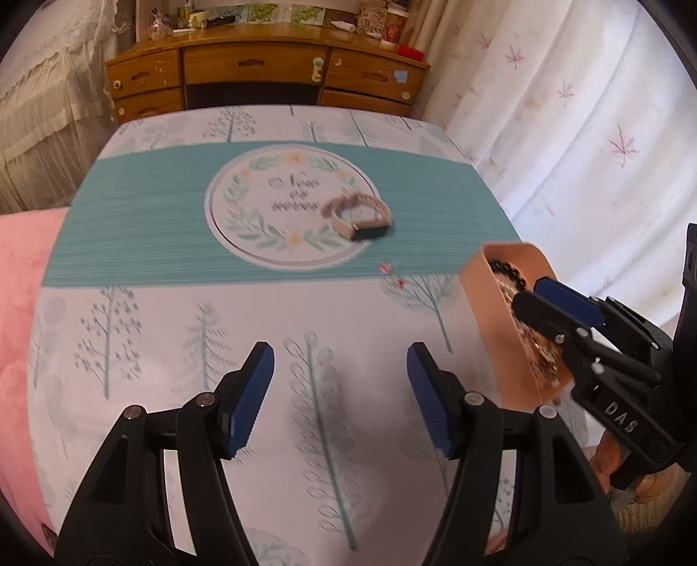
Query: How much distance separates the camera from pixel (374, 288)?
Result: 25.1 centimetres
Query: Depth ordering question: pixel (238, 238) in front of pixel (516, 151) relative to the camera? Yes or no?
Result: Yes
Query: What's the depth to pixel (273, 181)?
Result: 29.9 centimetres
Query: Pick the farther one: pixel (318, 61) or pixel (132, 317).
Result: Pixel (318, 61)
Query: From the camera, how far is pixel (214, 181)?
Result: 28.2 centimetres
